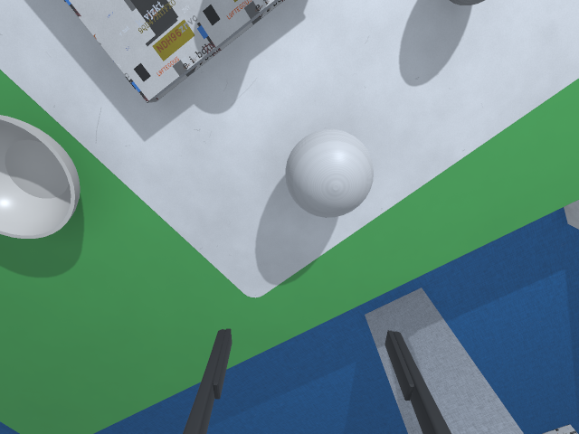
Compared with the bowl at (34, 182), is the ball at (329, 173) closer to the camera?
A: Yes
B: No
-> A
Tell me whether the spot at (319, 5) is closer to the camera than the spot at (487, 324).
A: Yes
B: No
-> A
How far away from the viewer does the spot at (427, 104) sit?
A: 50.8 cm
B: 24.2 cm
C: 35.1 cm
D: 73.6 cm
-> B
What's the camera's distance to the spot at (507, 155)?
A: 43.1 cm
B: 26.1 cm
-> B
